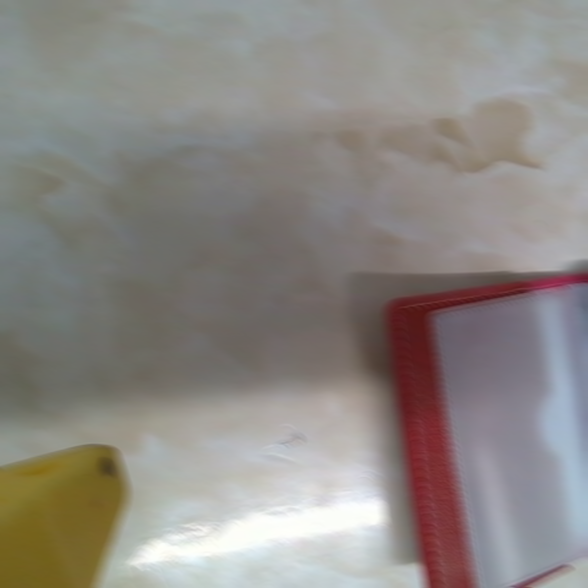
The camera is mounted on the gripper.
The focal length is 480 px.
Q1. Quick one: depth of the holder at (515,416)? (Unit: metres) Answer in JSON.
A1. {"estimate_m": 0.172}

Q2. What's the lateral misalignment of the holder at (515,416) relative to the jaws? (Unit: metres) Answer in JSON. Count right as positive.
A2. {"right_m": 0.054}

